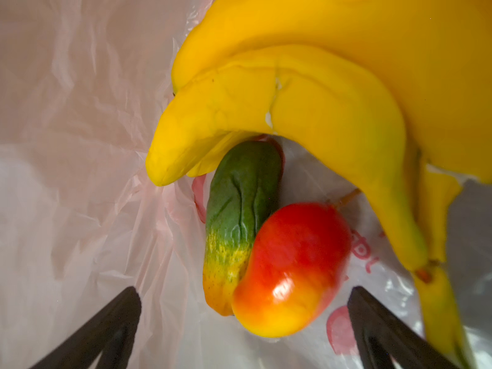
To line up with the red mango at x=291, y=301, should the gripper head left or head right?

right

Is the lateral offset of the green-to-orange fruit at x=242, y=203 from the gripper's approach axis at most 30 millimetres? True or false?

true

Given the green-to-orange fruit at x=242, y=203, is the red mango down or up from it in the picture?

down

